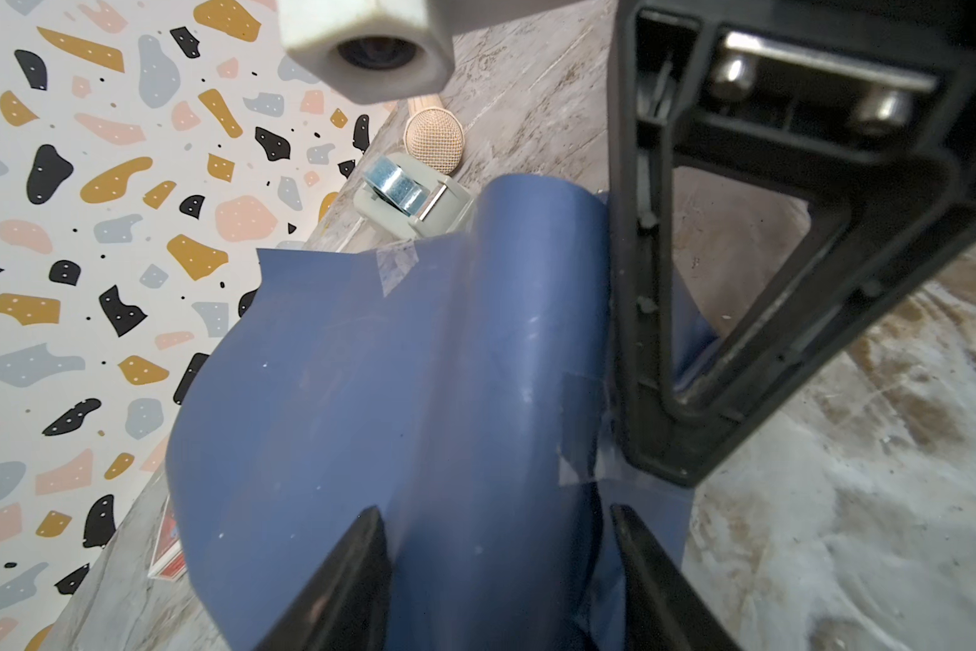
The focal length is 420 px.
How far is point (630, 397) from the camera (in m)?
0.082
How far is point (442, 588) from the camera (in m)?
0.076
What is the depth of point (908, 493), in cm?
10.7
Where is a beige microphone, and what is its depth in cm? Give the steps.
Position in the image: (433, 136)
Edge pixels: (405, 130), (463, 137)
Span in pixels = sqrt((463 - 405)^2 + (137 - 130)^2) = 58 px
Real span ≈ 4.6 cm
Depth = focal length * real span / span in pixels = 420 * 4.6 / 58 = 33.3 cm
